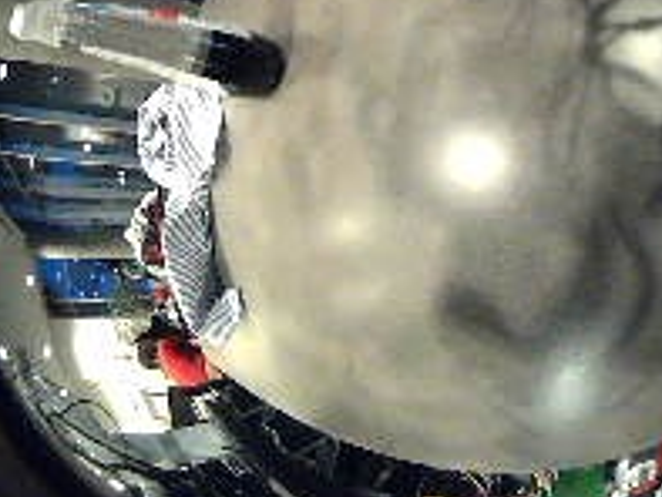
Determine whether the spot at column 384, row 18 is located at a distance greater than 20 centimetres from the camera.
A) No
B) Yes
A) No
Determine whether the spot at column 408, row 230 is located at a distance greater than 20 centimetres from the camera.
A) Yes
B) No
B) No
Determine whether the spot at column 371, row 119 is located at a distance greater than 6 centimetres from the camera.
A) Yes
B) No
A) Yes
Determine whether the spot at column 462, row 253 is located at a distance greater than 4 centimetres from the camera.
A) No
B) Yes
B) Yes
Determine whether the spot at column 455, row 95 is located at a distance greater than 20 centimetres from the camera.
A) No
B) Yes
A) No
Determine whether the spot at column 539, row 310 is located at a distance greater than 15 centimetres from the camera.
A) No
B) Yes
A) No
